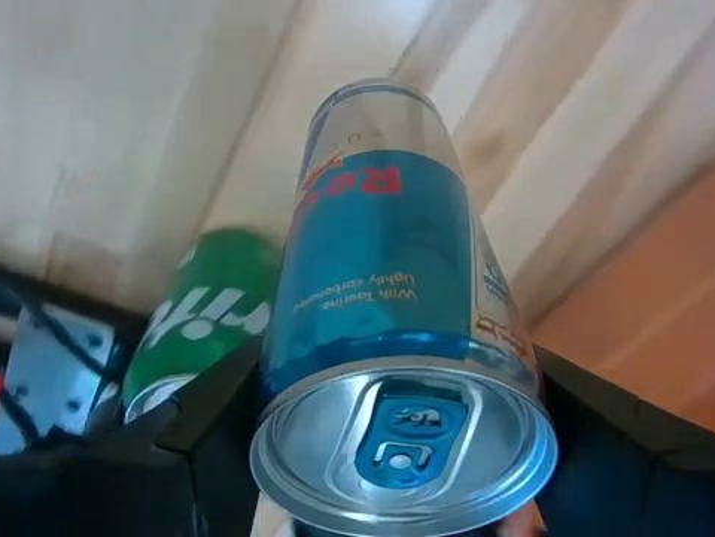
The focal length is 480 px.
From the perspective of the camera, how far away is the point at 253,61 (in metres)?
0.23

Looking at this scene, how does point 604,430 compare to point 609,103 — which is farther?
point 609,103

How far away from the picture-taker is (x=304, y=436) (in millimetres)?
80

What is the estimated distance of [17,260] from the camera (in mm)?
267

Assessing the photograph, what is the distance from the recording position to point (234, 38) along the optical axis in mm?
224

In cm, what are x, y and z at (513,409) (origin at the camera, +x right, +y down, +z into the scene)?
(2.5, 2.3, 7.9)

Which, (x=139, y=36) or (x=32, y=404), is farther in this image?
(x=32, y=404)

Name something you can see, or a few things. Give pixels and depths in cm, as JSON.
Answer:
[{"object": "green can", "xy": [200, 321], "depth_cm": 19.7}, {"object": "silver-blue soda can", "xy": [379, 252], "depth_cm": 8.8}]

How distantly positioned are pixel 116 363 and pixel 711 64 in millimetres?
361

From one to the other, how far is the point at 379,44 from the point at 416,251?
0.583 ft

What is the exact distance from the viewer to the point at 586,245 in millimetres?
299

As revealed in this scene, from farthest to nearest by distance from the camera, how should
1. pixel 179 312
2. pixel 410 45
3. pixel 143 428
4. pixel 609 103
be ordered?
pixel 609 103 → pixel 410 45 → pixel 179 312 → pixel 143 428

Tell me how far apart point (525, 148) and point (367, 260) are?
0.688 ft

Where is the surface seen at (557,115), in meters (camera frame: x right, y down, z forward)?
(0.106, -0.081, 0.258)

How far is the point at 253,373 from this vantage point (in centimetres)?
8.8

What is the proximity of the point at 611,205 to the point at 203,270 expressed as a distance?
0.23 metres

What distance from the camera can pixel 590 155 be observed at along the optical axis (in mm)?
271

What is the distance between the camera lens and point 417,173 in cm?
11.0
